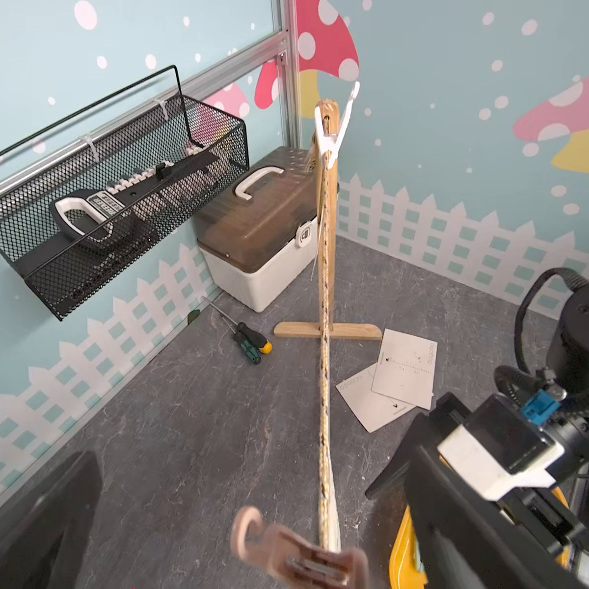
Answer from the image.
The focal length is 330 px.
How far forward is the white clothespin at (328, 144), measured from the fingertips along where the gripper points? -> 11 in
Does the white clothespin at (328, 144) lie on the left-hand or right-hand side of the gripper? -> Right
